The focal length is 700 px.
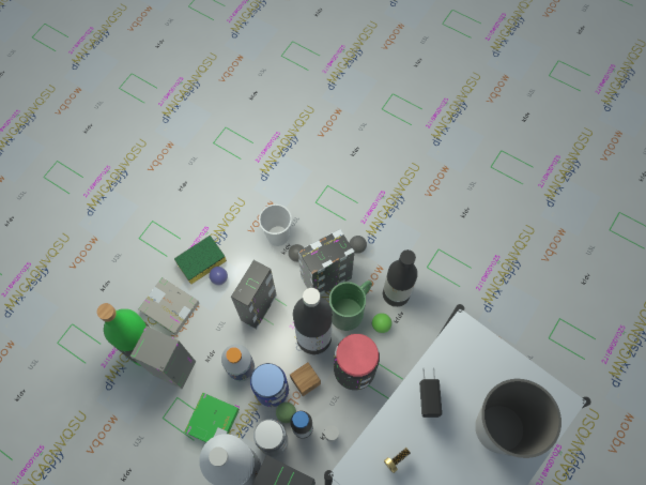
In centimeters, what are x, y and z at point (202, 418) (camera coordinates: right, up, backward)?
(-24.7, -36.1, -141.7)

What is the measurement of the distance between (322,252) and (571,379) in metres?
0.585

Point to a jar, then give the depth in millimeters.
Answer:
[270, 384], 1353 millimeters

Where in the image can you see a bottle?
[229, 463]

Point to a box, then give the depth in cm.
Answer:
(283, 484), 123.1 cm

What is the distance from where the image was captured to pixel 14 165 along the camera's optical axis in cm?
166.5

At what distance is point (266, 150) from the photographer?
5.499ft

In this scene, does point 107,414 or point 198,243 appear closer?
point 107,414

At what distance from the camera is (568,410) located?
0.882 metres

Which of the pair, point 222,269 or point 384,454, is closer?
point 384,454

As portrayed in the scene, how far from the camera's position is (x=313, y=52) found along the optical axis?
5.832 ft

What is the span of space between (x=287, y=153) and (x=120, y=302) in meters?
0.522

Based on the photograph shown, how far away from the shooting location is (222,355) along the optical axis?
4.587 ft

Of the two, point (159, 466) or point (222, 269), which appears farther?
point (222, 269)

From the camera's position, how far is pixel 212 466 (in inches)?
44.93

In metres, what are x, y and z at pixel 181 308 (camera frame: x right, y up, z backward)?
(-0.309, -0.145, -1.508)

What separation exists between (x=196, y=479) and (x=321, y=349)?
367 mm

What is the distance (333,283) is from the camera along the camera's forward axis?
1511 millimetres

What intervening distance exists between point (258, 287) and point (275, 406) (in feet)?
0.875

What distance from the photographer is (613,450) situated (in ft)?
4.664

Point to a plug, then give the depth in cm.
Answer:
(430, 396), 86.5 cm
